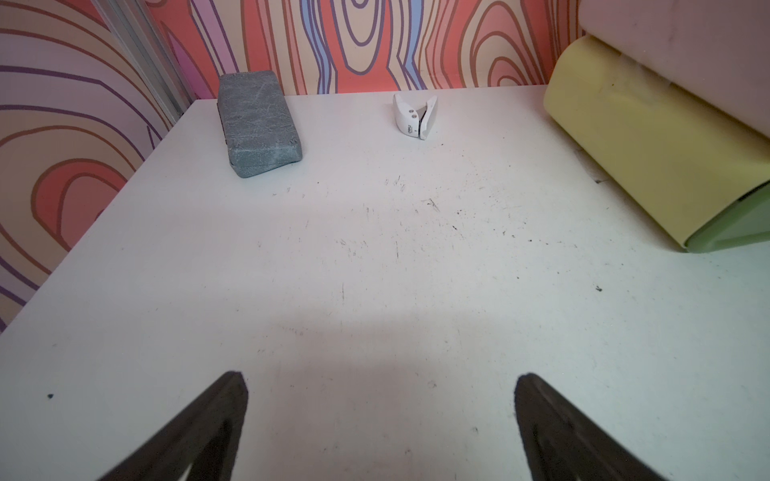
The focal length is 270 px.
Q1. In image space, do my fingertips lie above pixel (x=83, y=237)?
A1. no

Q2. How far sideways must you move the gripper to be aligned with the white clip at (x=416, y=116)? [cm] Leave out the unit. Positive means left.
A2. -3.3

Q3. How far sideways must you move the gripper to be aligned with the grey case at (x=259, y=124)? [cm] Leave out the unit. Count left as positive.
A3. +12.9

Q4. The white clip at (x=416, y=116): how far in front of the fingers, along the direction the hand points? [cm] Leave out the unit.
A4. 24.9

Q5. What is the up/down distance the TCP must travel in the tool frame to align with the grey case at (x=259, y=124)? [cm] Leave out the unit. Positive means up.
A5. +5.9

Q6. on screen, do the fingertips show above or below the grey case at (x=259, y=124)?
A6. below

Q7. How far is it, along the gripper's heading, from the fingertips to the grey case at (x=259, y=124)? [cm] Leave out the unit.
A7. 23.1

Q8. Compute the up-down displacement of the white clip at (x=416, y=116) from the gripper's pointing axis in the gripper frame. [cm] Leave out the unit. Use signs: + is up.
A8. +6.4

